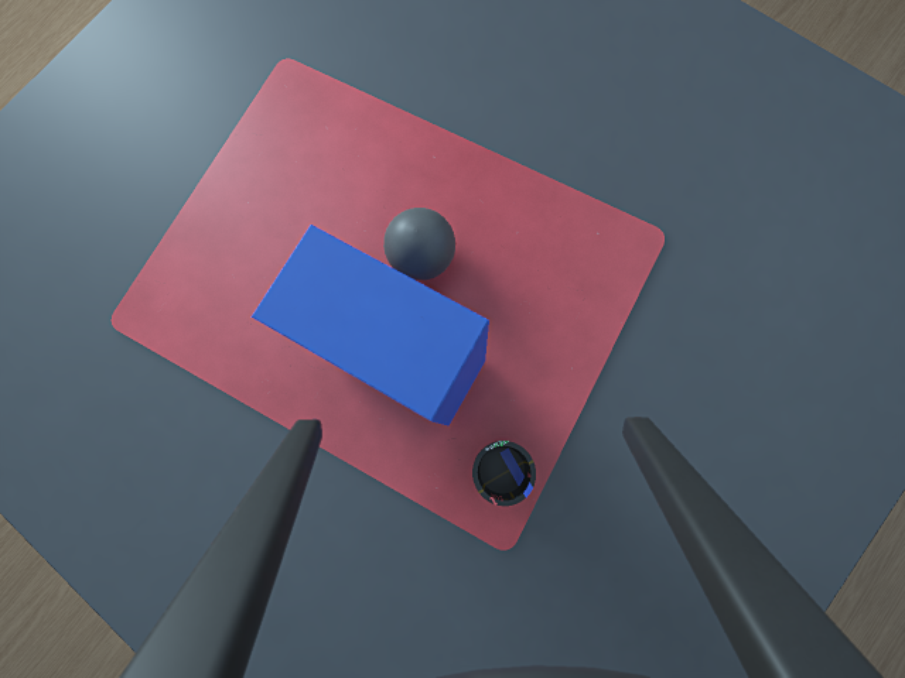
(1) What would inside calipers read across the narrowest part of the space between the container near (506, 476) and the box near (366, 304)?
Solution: Approximately 1.2 inches
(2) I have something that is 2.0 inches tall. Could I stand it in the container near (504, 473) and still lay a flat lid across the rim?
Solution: No
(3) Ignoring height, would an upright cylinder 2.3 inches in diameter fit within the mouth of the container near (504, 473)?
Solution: No
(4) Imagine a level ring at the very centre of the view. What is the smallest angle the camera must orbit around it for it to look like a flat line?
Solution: Approximately 79°
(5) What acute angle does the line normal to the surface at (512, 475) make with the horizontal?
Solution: Approximately 90°
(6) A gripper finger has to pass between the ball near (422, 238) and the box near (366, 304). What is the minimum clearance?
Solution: Approximately 1.0 inches
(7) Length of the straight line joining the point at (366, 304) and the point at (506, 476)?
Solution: Approximately 7.7 inches
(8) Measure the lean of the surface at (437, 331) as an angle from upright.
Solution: Approximately 90°
